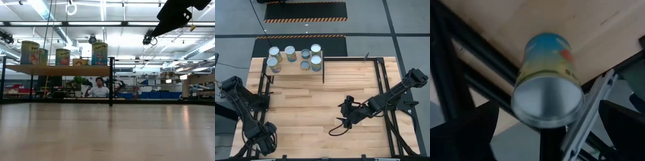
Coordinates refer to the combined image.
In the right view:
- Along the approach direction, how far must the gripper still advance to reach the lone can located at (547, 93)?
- approximately 4.1cm
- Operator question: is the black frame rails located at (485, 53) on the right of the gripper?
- no
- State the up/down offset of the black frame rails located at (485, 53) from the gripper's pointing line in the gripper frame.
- 2.3cm up
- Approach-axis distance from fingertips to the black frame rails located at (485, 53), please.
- approximately 11.9cm
